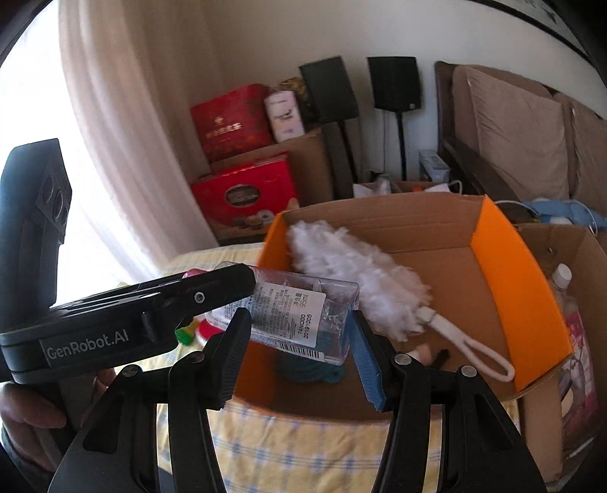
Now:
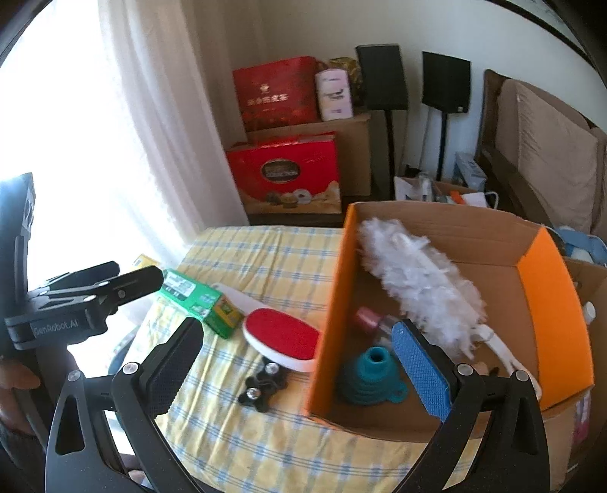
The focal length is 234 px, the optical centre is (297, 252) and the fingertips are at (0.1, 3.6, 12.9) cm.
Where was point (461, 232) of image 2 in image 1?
[397, 221]
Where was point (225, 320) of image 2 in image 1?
[186, 331]
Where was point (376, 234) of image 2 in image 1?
[300, 235]
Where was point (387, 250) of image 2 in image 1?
[309, 246]
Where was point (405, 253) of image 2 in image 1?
[328, 247]
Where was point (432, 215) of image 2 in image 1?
[363, 209]
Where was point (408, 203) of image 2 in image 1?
[336, 203]
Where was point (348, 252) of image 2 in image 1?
[274, 254]
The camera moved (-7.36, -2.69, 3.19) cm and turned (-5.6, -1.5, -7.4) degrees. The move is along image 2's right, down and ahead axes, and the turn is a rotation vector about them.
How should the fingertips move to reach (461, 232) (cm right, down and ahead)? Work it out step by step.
In image 1: (397, 221)
Lens distortion: too large to triangulate
Depth ≈ 26.1 cm
Right of the camera ≈ 22.4 cm
Down from the camera ≈ -2.6 cm
Offset = (right, down, depth) - fingertips = (22.4, -2.6, 26.1) - (0.1, 3.6, 12.9) = (22.3, -6.2, 13.2) cm
Between the fingers? no
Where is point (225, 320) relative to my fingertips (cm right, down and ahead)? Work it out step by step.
In image 1: (186, 331)
Lens distortion: too large to triangulate
Depth ≈ 27.0 cm
Right of the camera ≈ -8.8 cm
Down from the camera ≈ 8.4 cm
Offset = (right, down, depth) - fingertips = (-8.8, 8.4, 27.0) - (0.1, 3.6, 12.9) = (-8.9, 4.8, 14.1) cm
Between the fingers? no
